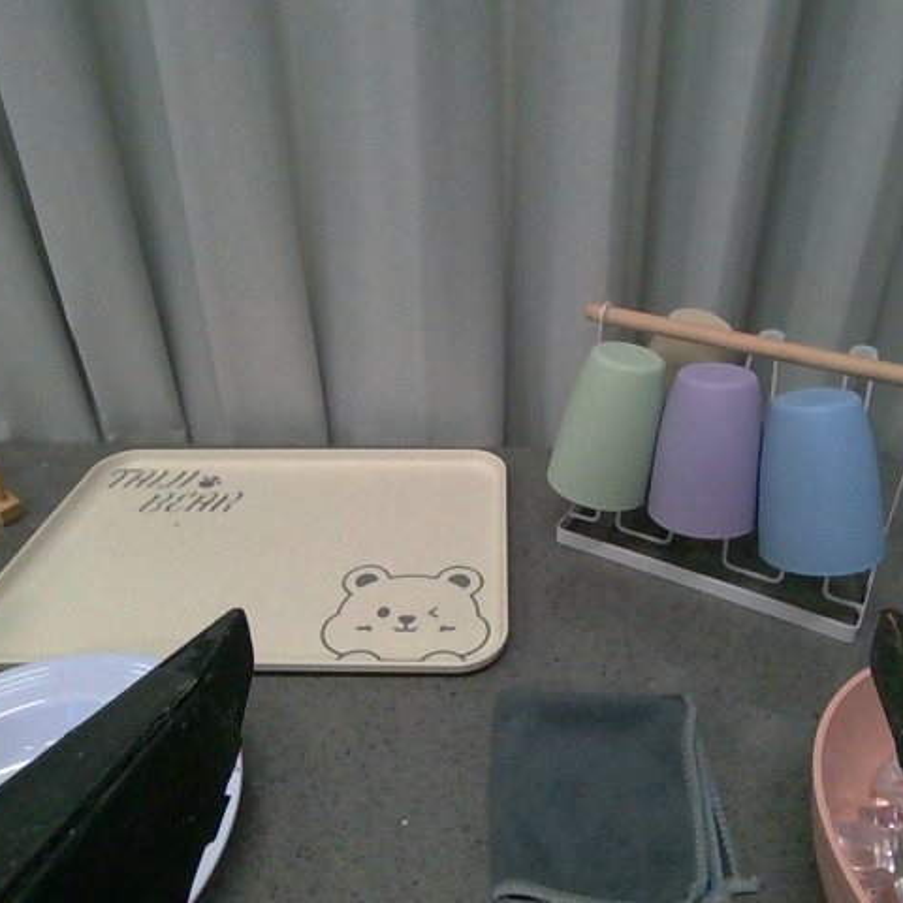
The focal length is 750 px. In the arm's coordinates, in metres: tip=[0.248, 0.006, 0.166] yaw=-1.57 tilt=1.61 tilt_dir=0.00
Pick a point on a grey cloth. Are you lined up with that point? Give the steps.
Grey cloth: at (604, 804)
Going straight down, the gripper lands: below the image
Offset right in the image ~ 0.048 m
Offset up in the image ~ 0.188 m
Image right, in the arm's axes = (cos(yaw), sin(yaw)) = (cos(-1.57), sin(-1.57)) = (0.001, -1.000)
Image up, in the arm's axes = (-sin(yaw), cos(yaw)) = (1.000, 0.001)
Move = offset right * image right + offset up * image up = 0.048 * (0.001, -1.000) + 0.188 * (1.000, 0.001) = (0.188, -0.048) m
Target = tip + move = (0.248, 0.006) + (0.188, -0.048) = (0.436, -0.042) m
Distance to move = sqrt(0.188**2 + (-0.048)**2) = 0.194 m
Lined up (within 0.02 m)? 0.194 >= 0.02, so no
